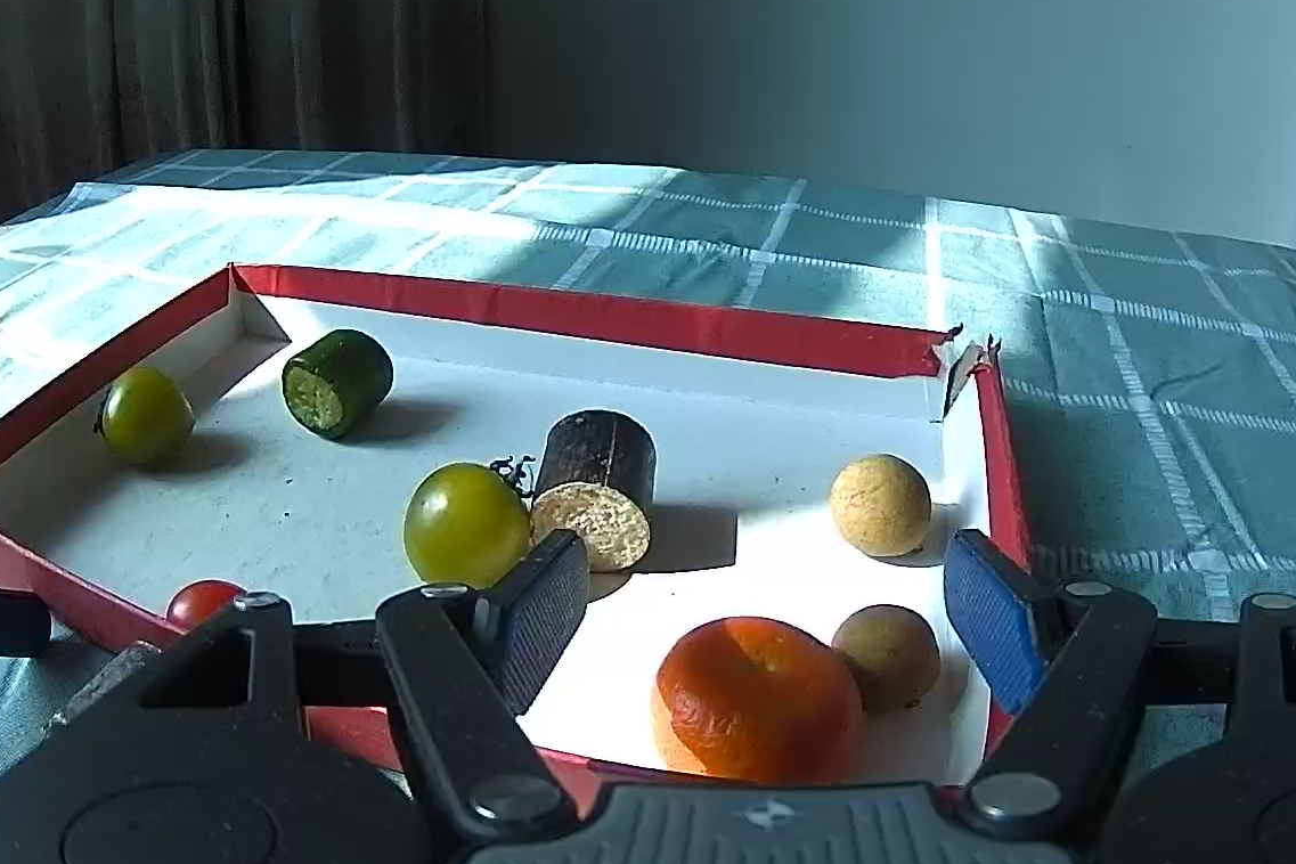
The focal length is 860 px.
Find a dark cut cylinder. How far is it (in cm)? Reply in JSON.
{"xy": [595, 486], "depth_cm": 21.9}
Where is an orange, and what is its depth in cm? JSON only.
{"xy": [754, 701], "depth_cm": 15.8}
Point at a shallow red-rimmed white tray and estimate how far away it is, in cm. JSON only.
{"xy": [754, 408], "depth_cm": 31.2}
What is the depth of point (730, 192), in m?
0.567
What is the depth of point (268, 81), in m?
0.924
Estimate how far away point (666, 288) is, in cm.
41.3
